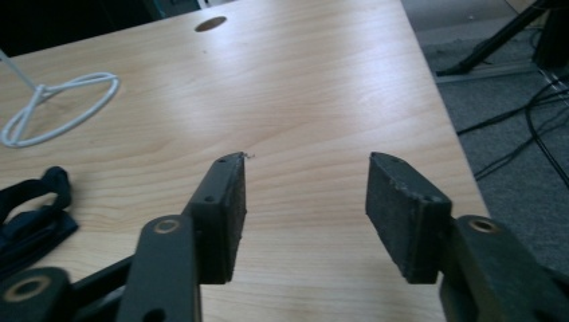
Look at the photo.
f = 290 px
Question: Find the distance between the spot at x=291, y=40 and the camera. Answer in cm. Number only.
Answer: 30.9

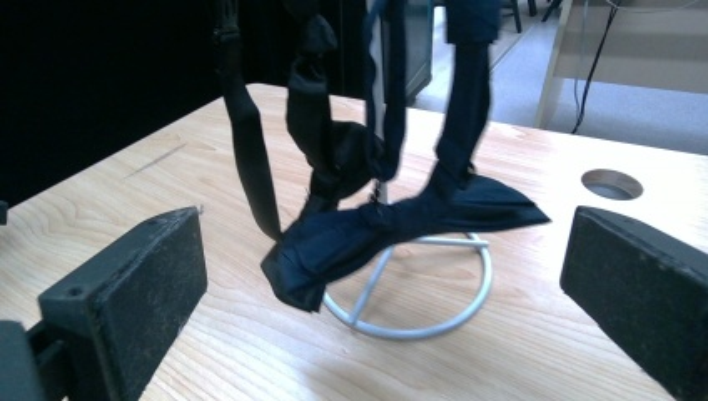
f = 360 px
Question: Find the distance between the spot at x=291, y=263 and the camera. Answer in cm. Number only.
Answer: 15.6

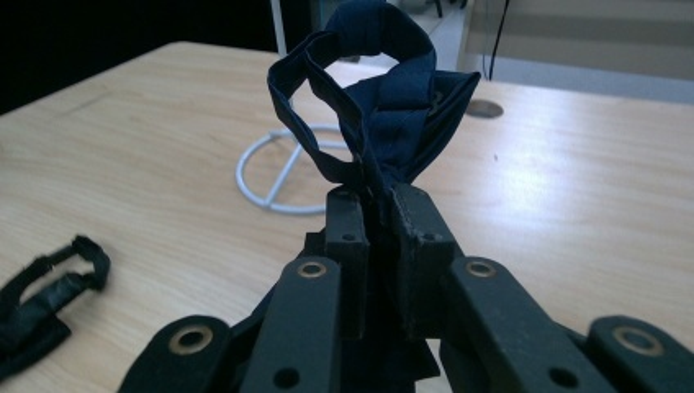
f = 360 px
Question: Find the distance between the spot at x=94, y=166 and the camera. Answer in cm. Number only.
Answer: 35.4

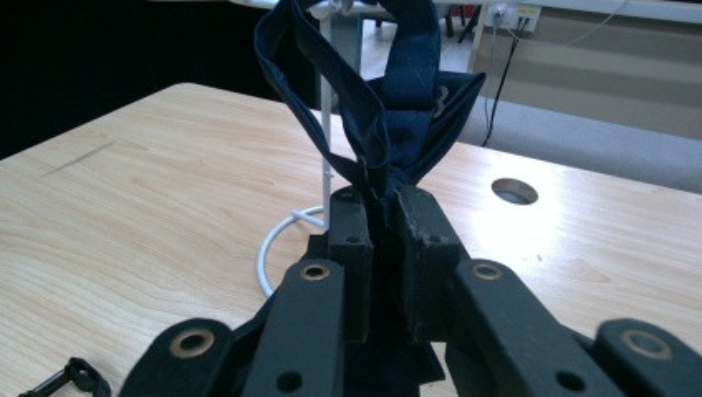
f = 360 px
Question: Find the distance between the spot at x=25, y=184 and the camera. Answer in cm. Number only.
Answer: 37.6

